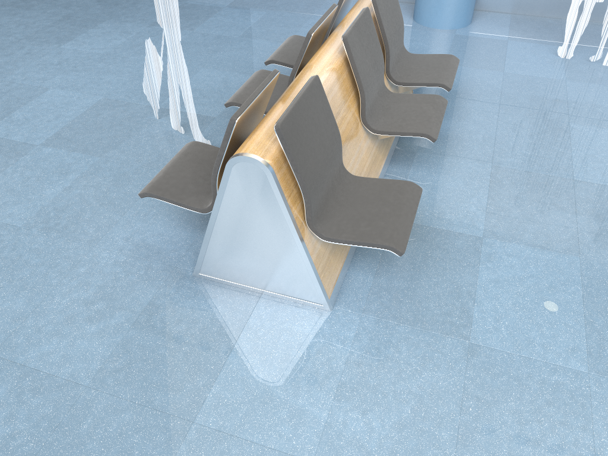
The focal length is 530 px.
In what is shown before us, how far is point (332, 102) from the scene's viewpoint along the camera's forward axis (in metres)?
2.66

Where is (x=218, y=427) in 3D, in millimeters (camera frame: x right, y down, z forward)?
(-331, 776, 2044)

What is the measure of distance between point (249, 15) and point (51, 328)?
4165 millimetres

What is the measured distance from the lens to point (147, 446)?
1.99m

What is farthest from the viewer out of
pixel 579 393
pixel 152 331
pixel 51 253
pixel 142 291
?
pixel 51 253

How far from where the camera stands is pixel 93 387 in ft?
7.15

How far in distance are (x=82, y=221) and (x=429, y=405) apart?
210cm

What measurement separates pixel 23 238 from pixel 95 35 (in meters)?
2.99

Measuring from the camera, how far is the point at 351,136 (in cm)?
286

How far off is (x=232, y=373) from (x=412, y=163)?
1872 mm

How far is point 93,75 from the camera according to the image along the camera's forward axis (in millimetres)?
4431

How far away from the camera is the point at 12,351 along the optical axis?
91.2 inches

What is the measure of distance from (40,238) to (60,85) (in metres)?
1.94

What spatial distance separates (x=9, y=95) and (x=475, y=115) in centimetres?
361

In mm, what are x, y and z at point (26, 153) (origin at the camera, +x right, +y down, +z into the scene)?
(-1858, -499, 3525)

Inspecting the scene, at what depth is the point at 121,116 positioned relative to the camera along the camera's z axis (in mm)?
3902

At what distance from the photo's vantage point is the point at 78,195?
318 centimetres

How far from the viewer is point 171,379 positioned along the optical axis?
220 cm

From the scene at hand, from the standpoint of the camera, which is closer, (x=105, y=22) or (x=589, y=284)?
(x=589, y=284)

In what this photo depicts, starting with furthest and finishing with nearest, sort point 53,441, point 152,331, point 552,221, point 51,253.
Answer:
point 552,221
point 51,253
point 152,331
point 53,441

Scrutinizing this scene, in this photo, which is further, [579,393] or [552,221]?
[552,221]

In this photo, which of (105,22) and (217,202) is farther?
(105,22)

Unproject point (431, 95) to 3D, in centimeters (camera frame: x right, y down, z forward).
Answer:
(79, -82, 325)
